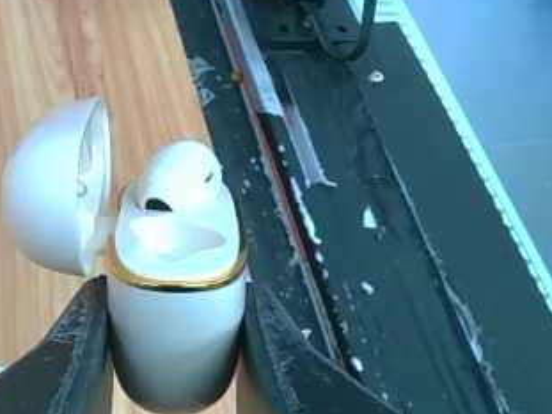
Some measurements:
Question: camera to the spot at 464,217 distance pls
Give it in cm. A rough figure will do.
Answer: 43 cm

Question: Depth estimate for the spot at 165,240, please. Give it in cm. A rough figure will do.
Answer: 12 cm

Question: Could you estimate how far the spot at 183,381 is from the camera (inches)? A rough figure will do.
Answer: 5 in

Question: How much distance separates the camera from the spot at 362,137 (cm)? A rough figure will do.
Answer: 45 cm

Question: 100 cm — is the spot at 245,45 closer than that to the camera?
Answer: Yes

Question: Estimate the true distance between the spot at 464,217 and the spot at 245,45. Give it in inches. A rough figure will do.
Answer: 7 in

